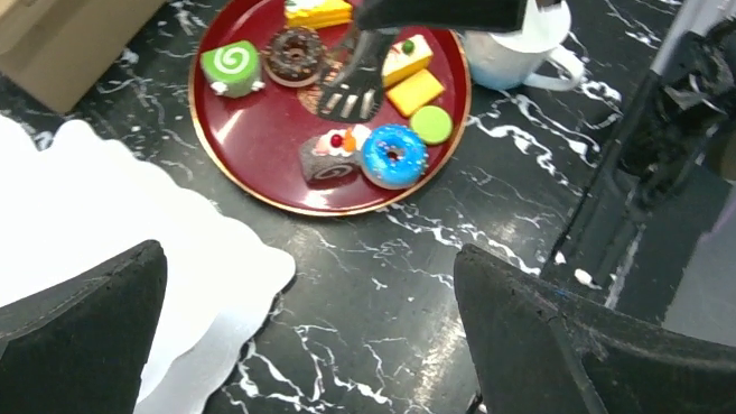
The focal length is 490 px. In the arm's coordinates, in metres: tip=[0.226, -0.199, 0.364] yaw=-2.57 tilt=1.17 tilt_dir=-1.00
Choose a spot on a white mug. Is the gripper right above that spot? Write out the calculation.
White mug: at (508, 56)
Going straight down, the gripper lands at: (307, 311)
Error right in the picture ≈ 0.197 m
Error up in the picture ≈ 0.243 m
Picture right, in the arm's axes = (cos(yaw), sin(yaw)) = (cos(-2.57), sin(-2.57)) = (-0.841, -0.541)
Picture up, in the arm's axes = (-sin(yaw), cos(yaw)) = (0.541, -0.841)
Move = error right * picture right + error up * picture up = 0.197 * (-0.841, -0.541) + 0.243 * (0.541, -0.841) = (-0.034, -0.311) m
New position = tip + move = (0.226, -0.199) + (-0.034, -0.311) = (0.192, -0.510) m
Distance to move = sqrt((-0.034)^2 + (-0.311)^2) = 0.313 m
Lined up (within 0.02 m)? 0.313 >= 0.02, so no
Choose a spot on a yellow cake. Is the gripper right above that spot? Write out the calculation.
Yellow cake: at (316, 11)
Going straight down, the gripper lands at: (307, 311)
Error right in the picture ≈ 0.006 m
Error up in the picture ≈ 0.320 m
Picture right, in the arm's axes = (cos(yaw), sin(yaw)) = (cos(-2.57), sin(-2.57)) = (-0.841, -0.541)
Picture up, in the arm's axes = (-sin(yaw), cos(yaw)) = (0.541, -0.841)
Move = error right * picture right + error up * picture up = 0.006 * (-0.841, -0.541) + 0.320 * (0.541, -0.841) = (0.168, -0.272) m
New position = tip + move = (0.226, -0.199) + (0.168, -0.272) = (0.394, -0.471) m
Distance to move = sqrt(0.168^2 + (-0.272)^2) = 0.320 m
Lined up (within 0.02 m)? 0.320 >= 0.02, so no
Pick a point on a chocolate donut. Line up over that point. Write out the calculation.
Chocolate donut: at (294, 54)
Going straight down, the gripper lands at: (307, 311)
Error right in the picture ≈ -0.018 m
Error up in the picture ≈ 0.272 m
Picture right, in the arm's axes = (cos(yaw), sin(yaw)) = (cos(-2.57), sin(-2.57)) = (-0.841, -0.541)
Picture up, in the arm's axes = (-sin(yaw), cos(yaw)) = (0.541, -0.841)
Move = error right * picture right + error up * picture up = -0.018 * (-0.841, -0.541) + 0.272 * (0.541, -0.841) = (0.162, -0.219) m
New position = tip + move = (0.226, -0.199) + (0.162, -0.219) = (0.388, -0.418) m
Distance to move = sqrt(0.162^2 + (-0.219)^2) = 0.272 m
Lined up before the move (within 0.02 m)? 0.272 >= 0.02, so no
